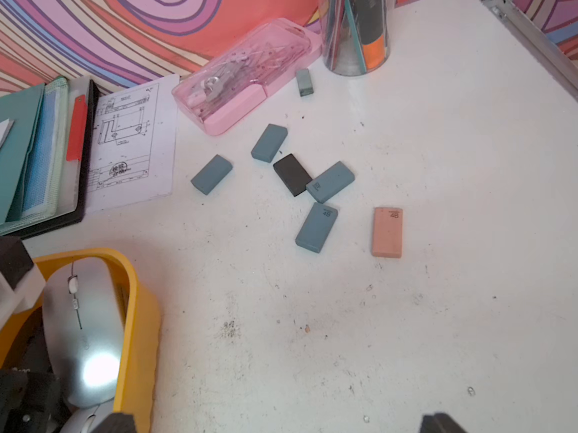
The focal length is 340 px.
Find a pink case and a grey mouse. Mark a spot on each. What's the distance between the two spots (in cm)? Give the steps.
Pink case: pixel (241, 77), depth ≈ 44.9 cm
Grey mouse: pixel (81, 299), depth ≈ 27.7 cm
Difference across the image ≈ 27.3 cm
Depth difference = 44.9 - 27.7 = 17.2 cm
Total distance = √(difference across the image² + depth difference²) = √(27.3² + 17.2²) = 32.3 cm
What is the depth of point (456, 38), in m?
0.433
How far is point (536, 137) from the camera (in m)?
0.345
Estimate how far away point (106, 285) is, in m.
0.280
